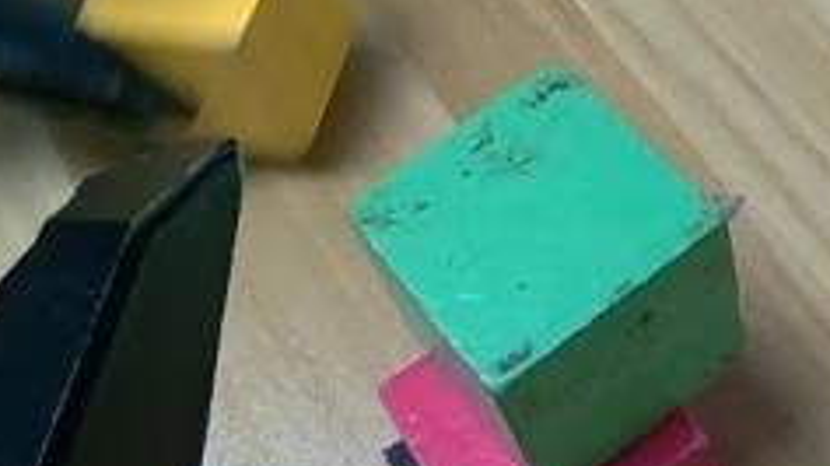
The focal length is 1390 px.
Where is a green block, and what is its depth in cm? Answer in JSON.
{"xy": [548, 250], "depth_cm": 19.5}
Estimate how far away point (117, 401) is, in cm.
9.4
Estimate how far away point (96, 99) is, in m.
0.289
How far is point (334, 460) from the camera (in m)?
0.265
